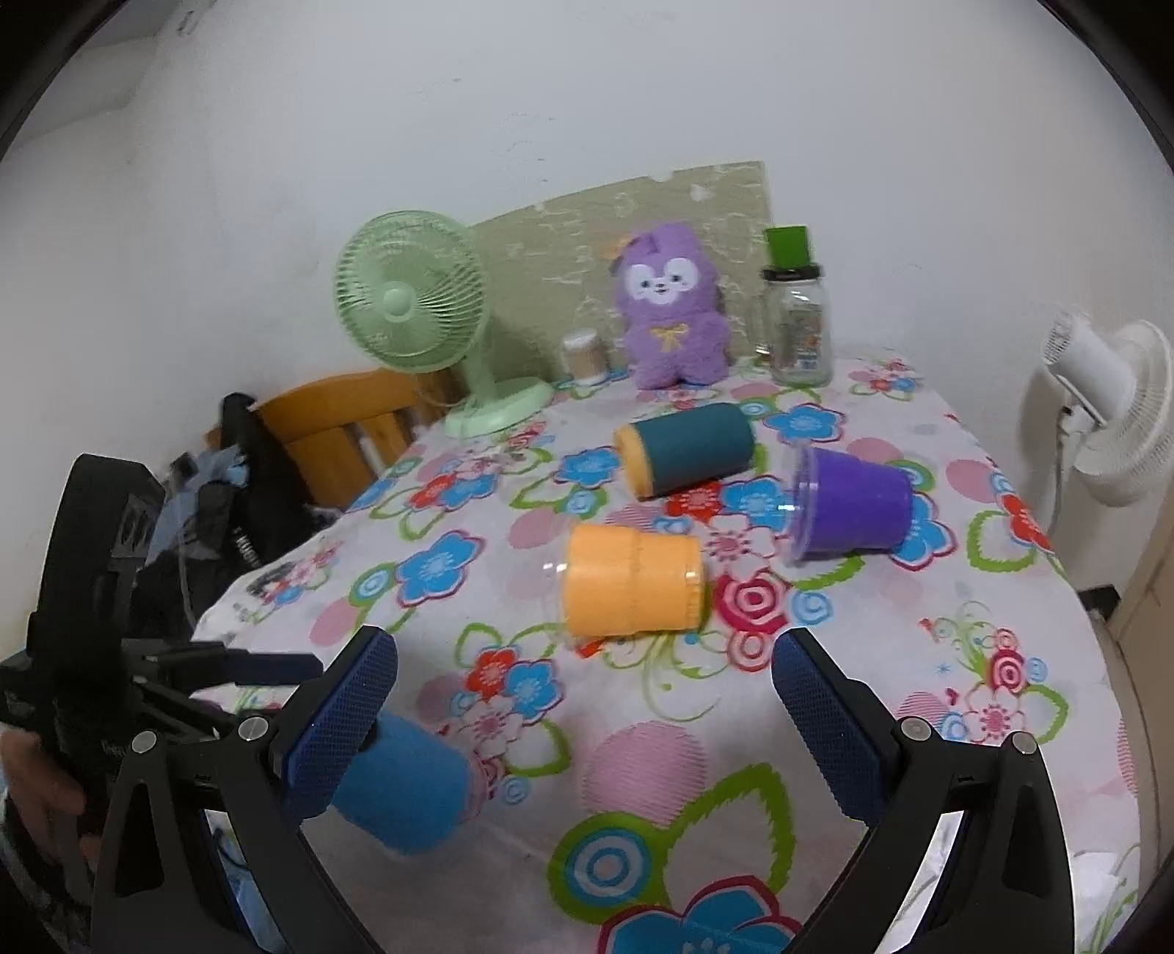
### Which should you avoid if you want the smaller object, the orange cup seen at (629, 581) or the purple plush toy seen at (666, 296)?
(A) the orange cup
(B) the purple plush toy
B

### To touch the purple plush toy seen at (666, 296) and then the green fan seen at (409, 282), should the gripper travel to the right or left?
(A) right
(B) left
B

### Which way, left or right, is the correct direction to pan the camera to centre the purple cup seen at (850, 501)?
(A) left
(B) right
B

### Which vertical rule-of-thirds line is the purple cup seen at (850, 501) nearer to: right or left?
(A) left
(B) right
B

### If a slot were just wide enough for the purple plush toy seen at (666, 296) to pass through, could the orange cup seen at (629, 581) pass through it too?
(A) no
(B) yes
B

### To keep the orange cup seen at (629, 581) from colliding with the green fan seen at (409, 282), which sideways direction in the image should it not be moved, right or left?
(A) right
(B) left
B

